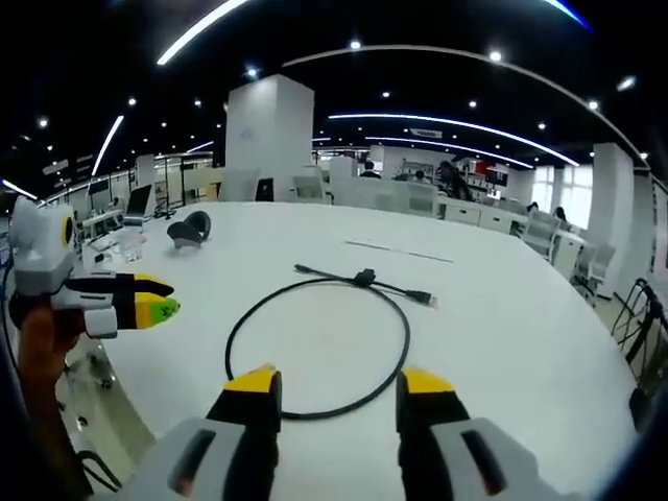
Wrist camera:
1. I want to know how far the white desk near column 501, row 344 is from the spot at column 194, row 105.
Approximately 4.79 m.
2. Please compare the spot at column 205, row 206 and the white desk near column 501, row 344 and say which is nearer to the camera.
The white desk near column 501, row 344.
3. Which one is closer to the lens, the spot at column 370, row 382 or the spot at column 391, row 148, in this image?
The spot at column 370, row 382.
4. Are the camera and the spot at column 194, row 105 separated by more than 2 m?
Yep.
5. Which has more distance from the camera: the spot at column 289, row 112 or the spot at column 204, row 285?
The spot at column 289, row 112.
